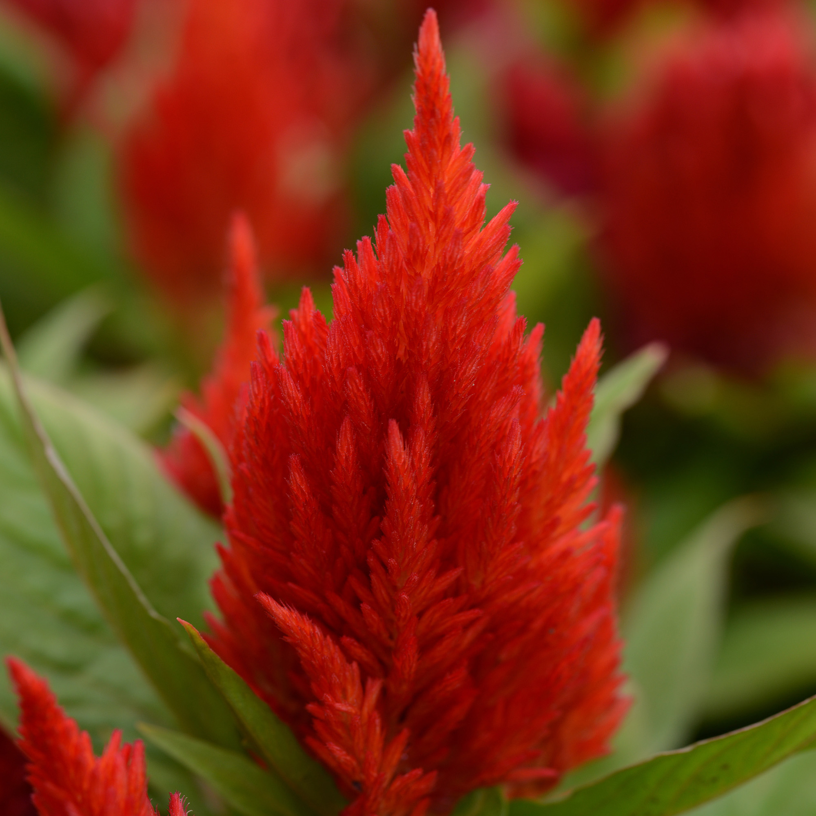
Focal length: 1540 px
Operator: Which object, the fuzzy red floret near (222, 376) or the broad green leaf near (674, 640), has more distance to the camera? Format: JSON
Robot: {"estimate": "broad green leaf"}
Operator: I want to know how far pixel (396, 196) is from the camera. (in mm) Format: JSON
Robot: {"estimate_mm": 184}
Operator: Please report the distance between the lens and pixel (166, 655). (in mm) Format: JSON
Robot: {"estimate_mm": 208}
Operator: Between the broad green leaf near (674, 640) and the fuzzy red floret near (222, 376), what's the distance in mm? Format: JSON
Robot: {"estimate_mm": 109}
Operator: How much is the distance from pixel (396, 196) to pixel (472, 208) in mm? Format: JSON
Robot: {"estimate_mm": 9}
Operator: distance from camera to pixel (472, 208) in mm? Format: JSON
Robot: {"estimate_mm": 185}
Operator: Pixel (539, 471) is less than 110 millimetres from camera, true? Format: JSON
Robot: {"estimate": false}
